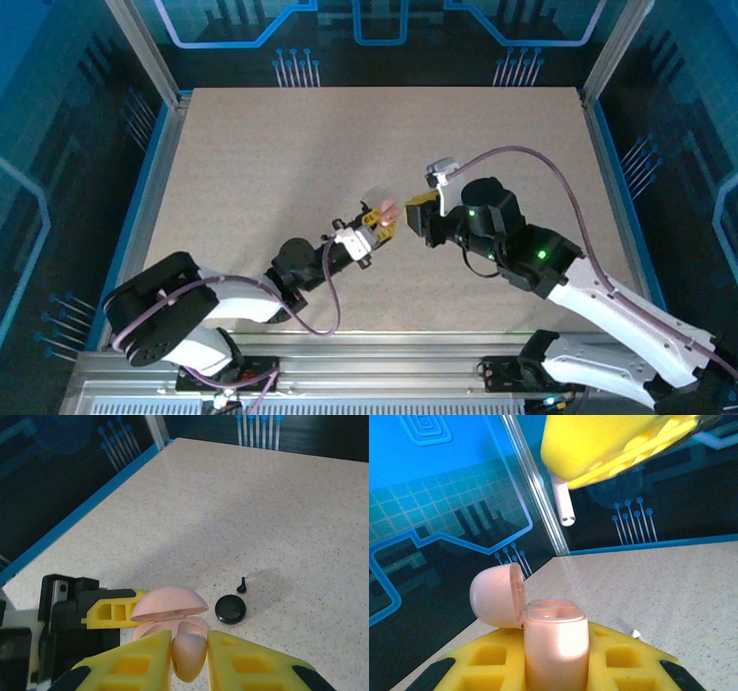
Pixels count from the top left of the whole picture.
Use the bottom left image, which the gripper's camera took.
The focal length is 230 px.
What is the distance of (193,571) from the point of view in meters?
0.447

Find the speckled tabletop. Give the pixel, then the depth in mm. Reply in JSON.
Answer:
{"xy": [280, 512], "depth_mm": 480}

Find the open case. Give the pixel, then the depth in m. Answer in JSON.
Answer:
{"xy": [168, 609], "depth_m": 0.130}

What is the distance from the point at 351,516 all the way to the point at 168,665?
48.5cm

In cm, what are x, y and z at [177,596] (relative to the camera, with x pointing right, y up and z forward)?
(-0.4, -2.5, 13.4)

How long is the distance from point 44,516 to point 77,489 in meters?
0.125

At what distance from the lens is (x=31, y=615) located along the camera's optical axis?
6.37 inches

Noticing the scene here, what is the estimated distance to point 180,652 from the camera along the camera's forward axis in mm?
83

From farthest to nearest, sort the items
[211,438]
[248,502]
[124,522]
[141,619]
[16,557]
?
[211,438]
[16,557]
[124,522]
[248,502]
[141,619]

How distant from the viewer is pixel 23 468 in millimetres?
592

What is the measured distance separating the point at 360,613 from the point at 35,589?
637mm

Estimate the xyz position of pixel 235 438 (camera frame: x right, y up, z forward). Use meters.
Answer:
(0.150, 0.335, 0.677)

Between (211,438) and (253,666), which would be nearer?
(253,666)

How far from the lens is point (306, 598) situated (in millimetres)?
358

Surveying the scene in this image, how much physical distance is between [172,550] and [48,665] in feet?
1.180

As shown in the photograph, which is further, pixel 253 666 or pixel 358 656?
pixel 358 656

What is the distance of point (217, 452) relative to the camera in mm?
690

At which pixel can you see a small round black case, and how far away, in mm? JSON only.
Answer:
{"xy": [232, 609], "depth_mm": 361}

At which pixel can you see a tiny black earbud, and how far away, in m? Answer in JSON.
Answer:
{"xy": [242, 584], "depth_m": 0.392}

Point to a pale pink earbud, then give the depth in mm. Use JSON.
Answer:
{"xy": [190, 655], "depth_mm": 83}

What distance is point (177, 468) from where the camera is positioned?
69.5cm

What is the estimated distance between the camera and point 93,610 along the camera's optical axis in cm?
15.4
